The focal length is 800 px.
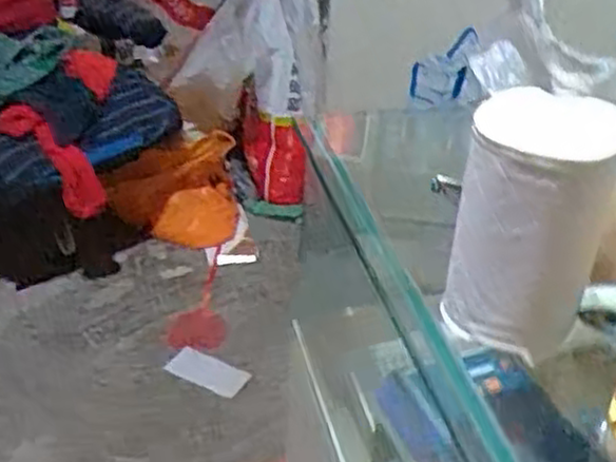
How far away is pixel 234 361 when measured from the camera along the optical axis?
5.487ft

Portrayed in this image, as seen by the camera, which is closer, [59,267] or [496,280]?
[496,280]

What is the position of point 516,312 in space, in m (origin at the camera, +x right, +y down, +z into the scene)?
(0.122, 0.048, 0.466)

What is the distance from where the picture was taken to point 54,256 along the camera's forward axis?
1.886 meters

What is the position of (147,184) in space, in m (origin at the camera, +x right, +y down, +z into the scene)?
(-0.360, -0.105, 1.775)

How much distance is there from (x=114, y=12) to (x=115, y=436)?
41.62 inches

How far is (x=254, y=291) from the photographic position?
1.853 m

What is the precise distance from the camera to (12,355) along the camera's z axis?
5.544ft

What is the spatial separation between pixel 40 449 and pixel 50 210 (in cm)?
54.1

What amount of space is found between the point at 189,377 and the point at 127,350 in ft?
0.495

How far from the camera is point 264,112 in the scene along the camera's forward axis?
6.881 ft

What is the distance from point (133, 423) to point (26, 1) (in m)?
1.024

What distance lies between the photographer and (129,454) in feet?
4.681

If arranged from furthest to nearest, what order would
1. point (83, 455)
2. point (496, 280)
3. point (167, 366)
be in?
1. point (167, 366)
2. point (83, 455)
3. point (496, 280)

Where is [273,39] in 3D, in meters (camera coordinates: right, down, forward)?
(-0.089, -0.498, 2.068)

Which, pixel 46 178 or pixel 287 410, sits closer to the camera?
pixel 287 410

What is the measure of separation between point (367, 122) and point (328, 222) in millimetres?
334

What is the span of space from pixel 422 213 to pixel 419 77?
1.982 ft

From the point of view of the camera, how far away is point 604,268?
1.642 ft

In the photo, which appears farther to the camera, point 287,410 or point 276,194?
point 276,194

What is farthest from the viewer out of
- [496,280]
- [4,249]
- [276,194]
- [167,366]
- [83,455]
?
[276,194]

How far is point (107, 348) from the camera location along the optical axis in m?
1.672

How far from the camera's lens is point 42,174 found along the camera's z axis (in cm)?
167.4
